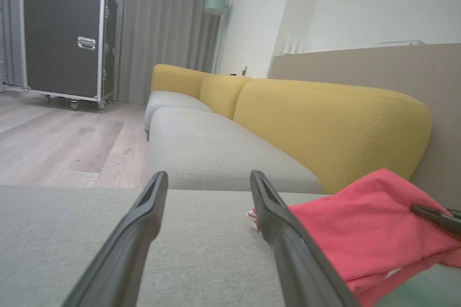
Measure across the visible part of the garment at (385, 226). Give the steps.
Physical size ~ 12.7 cm
Edge pixels: (365, 176), (406, 279)
Size in the image = sqrt((406 - 365)**2 + (279 - 176)**2) = 111 px
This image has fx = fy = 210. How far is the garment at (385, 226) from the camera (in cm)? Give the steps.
Depth = focal length * physical size / size in the image = 210 * 12.7 / 111 = 24.0 cm
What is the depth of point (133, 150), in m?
1.532
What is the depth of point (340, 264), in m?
0.218
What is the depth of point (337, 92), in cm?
80.9
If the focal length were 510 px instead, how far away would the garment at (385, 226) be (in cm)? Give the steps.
Depth = focal length * physical size / size in the image = 510 * 12.7 / 111 = 58.4 cm
